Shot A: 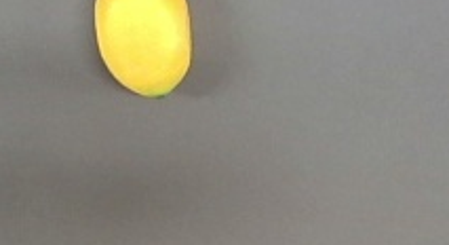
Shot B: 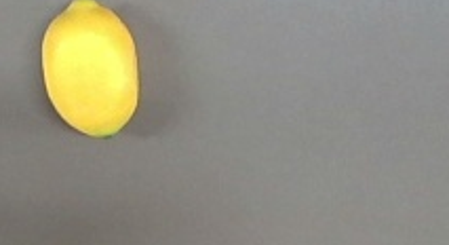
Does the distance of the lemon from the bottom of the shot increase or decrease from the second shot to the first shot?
increase
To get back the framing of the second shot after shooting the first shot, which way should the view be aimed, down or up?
up
